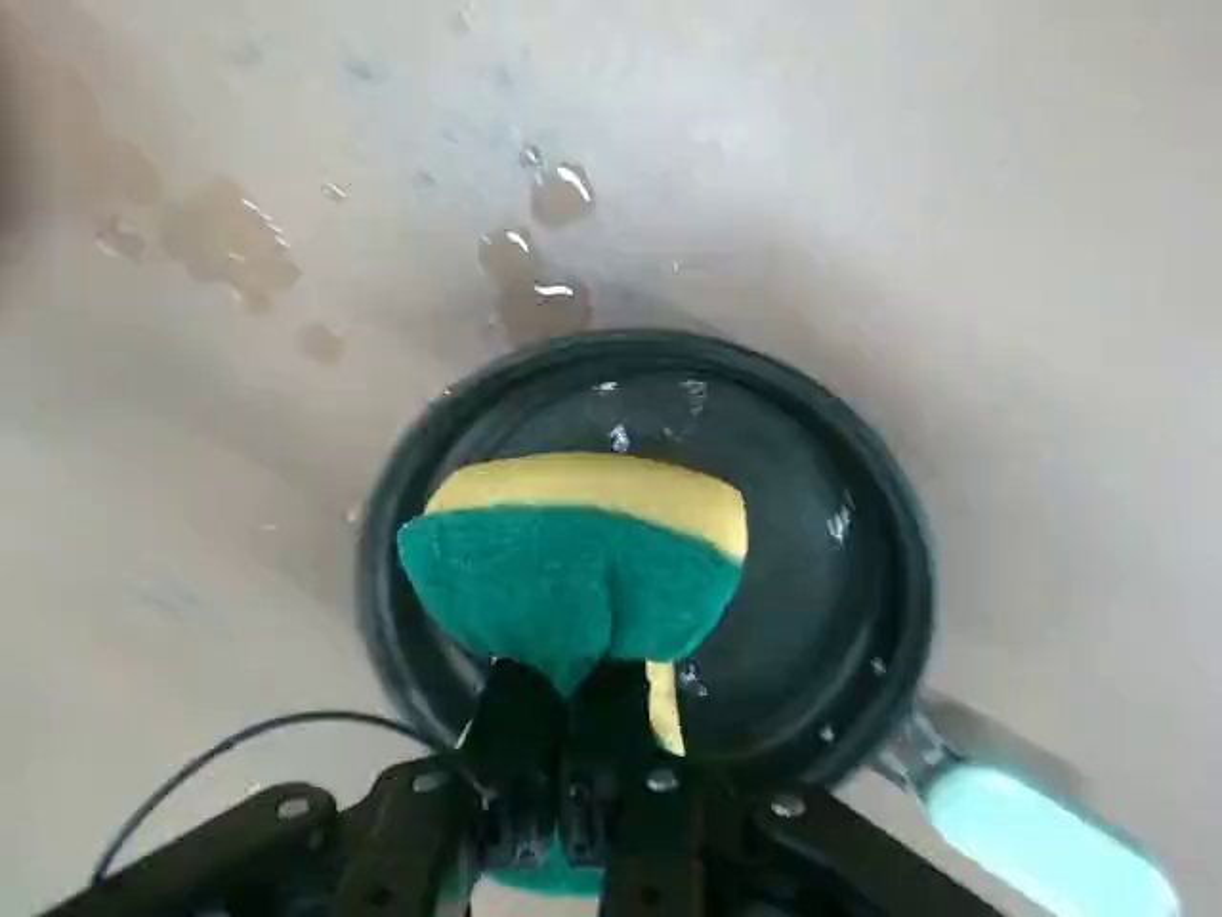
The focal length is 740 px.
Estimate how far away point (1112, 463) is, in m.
0.21
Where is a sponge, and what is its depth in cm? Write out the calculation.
Position in the image: (562, 562)
Opposite edges: (532, 665), (604, 456)
Span in the image = √((604 − 532)² + (665 − 456)²) = 221 px
Real span ≈ 4.4 cm
Depth = focal length × real span ÷ span in the image = 740 × 4.4 ÷ 221 = 14.7 cm
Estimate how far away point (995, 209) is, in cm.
19.1
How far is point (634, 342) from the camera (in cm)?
19.5
